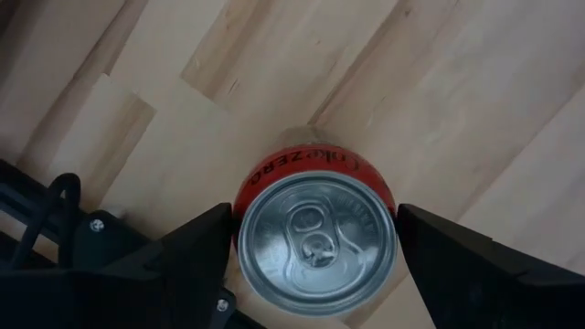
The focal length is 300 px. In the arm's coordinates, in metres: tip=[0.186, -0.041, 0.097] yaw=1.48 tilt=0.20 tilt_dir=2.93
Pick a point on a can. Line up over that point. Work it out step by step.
Can: at (315, 209)
Going straight down, the gripper lands at: (321, 219)
Gap right in the image ≈ -0.003 m
Gap up in the image ≈ 0.007 m
Image right, in the arm's axes = (cos(yaw), sin(yaw)) = (cos(1.48), sin(1.48)) = (0.091, 0.996)
Image up, in the arm's axes = (-sin(yaw), cos(yaw)) = (-0.996, 0.091)
Move = gap right × image right + gap up × image up = -0.003 × (0.091, 0.996) + 0.007 × (-0.996, 0.091) = (-0.007, -0.002) m
New position = tip + move = (0.186, -0.041) + (-0.007, -0.002) = (0.179, -0.043) m
Distance to move = √((-0.007)² + (-0.002)²) = 0.007 m
Already lined up (within 0.02 m)? 0.007 < 0.02, so yes
